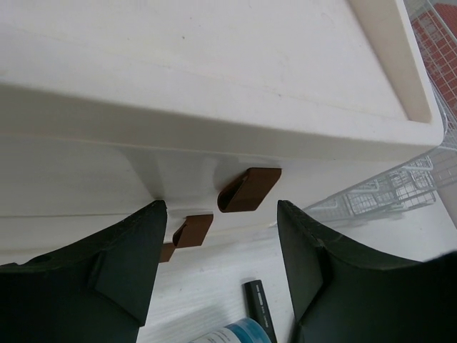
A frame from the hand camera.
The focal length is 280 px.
**Is the separation between the blue container seen at x=243, y=331 and the tool tip below 10 cm?
a: No
b: Yes**
a

**Give me the range from the camera to the top brown handle seen at x=245, y=193.
a: 7.9 cm
b: 14.4 cm
c: 4.4 cm**
b

**Gripper needs to go left or right to reach the top brown handle seen at x=245, y=193?
a: left
b: right**
b

